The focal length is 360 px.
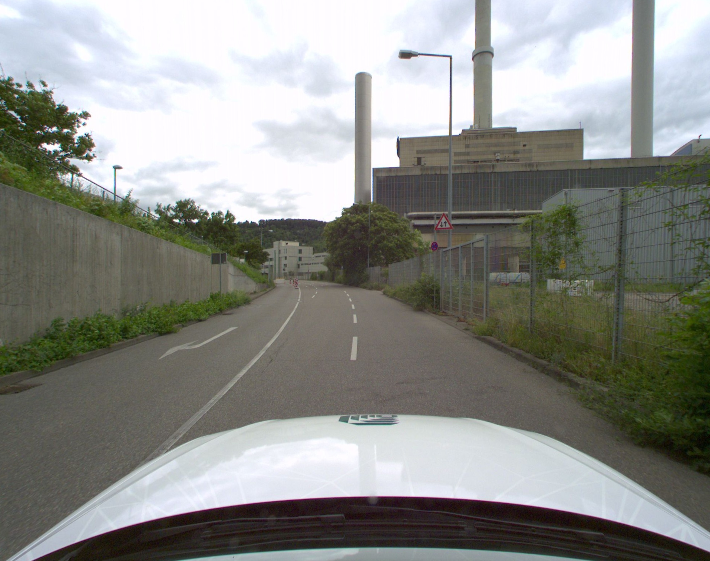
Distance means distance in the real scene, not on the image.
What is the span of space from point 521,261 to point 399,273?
63.3 ft

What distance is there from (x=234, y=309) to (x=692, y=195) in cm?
1915

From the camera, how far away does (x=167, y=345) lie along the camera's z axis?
9105 millimetres

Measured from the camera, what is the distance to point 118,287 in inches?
445

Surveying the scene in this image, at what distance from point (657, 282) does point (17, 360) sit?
31.5 feet

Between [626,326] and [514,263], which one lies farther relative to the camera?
[514,263]

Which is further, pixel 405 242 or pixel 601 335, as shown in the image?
pixel 405 242

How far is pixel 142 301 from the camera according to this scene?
42.4 ft

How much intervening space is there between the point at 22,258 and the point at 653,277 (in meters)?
11.1

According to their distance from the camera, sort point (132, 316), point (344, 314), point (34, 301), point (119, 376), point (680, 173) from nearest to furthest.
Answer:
point (680, 173) < point (119, 376) < point (34, 301) < point (132, 316) < point (344, 314)

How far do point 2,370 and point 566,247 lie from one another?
31.4ft

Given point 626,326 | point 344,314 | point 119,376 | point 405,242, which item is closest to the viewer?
point 626,326

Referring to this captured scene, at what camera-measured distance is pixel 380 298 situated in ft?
86.4

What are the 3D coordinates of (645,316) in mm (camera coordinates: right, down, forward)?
(3194, 388, 3872)

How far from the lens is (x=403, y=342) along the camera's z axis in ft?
28.4

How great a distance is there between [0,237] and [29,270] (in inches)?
35.0

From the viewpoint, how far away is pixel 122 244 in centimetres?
1152

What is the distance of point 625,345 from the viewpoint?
5114mm

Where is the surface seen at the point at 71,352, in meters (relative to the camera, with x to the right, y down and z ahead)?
(-5.40, 1.35, 7.03)

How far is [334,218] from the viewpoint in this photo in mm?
49932

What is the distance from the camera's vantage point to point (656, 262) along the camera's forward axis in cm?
425

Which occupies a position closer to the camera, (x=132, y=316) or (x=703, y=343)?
(x=703, y=343)

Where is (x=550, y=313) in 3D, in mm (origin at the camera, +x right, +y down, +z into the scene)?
(3719, 628, 6746)
